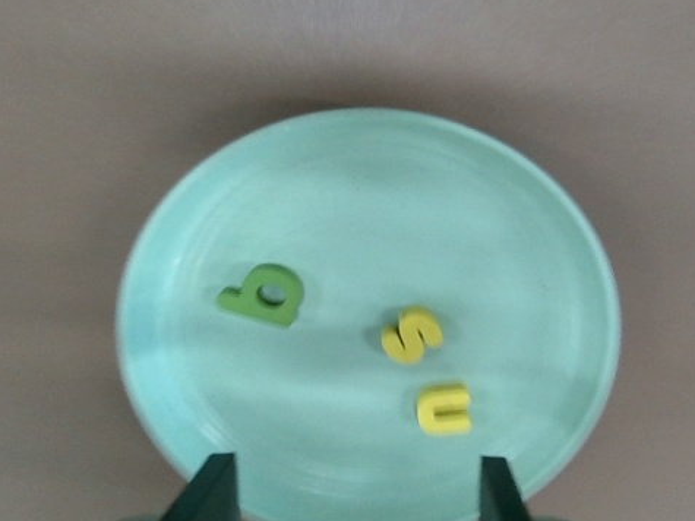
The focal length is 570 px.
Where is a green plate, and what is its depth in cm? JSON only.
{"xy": [367, 201], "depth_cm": 22.5}
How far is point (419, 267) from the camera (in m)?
0.24
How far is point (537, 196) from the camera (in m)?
0.21
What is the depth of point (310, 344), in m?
0.25
